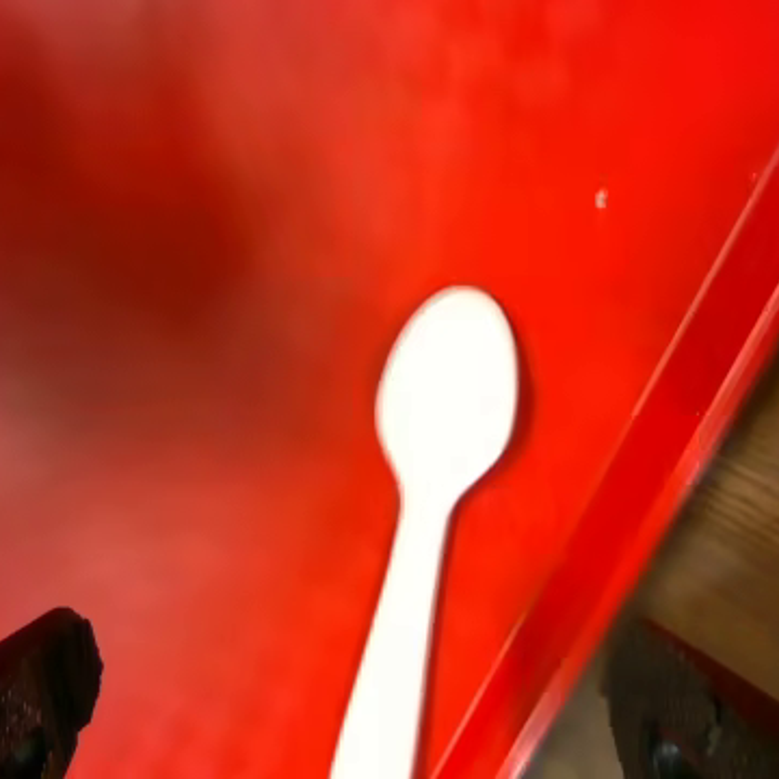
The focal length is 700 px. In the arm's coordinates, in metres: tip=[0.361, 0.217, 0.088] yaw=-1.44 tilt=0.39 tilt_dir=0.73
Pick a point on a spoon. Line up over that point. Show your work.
Spoon: at (446, 392)
Spot straight below the gripper: (424, 488)
Offset right in the picture ≈ 0.005 m
Offset up in the picture ≈ 0.025 m
Picture right, in the arm's axes = (cos(yaw), sin(yaw)) = (cos(-1.44), sin(-1.44)) = (0.130, -0.991)
Picture up, in the arm's axes = (-sin(yaw), cos(yaw)) = (0.991, 0.130)
Move = offset right · picture right + offset up · picture up = 0.005 · (0.130, -0.991) + 0.025 · (0.991, 0.130) = (0.025, -0.002) m
New position = tip + move = (0.361, 0.217) + (0.025, -0.002) = (0.386, 0.215) m
Distance to move = √(0.025² + (-0.002)²) = 0.025 m
Already lined up (within 0.02 m)? 0.025 ≥ 0.02, so no
